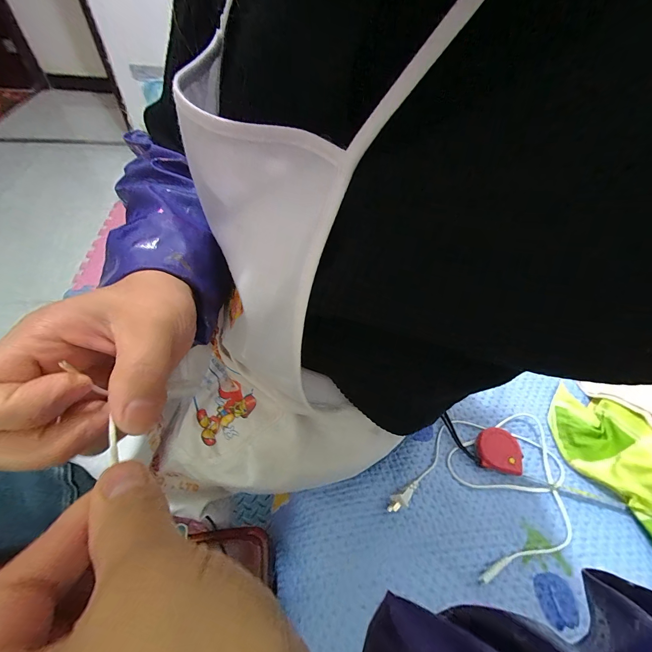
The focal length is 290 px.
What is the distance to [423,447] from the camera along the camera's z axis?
444 mm

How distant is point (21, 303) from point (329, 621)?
1.261 m

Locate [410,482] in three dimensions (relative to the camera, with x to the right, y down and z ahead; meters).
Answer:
(0.114, 0.211, 0.401)

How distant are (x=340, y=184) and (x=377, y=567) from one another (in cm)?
39.5

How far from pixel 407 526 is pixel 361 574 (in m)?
0.078

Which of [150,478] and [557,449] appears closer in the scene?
[150,478]

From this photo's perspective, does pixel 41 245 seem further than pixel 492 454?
Yes

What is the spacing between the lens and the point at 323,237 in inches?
6.05

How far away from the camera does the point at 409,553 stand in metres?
0.350

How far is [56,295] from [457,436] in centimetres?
139.3

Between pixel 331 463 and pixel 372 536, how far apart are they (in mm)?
117

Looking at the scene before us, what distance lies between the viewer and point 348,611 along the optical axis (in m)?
0.313

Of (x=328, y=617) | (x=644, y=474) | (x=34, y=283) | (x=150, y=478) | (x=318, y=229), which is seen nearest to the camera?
(x=150, y=478)

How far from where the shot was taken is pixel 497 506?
1.306 ft

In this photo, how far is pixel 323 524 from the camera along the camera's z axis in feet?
1.231

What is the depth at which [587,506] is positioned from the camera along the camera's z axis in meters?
0.405

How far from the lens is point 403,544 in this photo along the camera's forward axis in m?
0.355

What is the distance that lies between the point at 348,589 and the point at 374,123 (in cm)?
42.4

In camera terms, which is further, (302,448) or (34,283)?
(34,283)

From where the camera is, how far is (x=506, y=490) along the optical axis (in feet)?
1.351

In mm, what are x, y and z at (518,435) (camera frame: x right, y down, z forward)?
(306, 173, 467)

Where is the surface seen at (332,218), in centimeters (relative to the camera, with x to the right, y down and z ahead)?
(0.3, -5.5, 14.9)

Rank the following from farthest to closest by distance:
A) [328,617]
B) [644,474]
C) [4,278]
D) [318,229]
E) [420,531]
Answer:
[4,278]
[644,474]
[420,531]
[328,617]
[318,229]
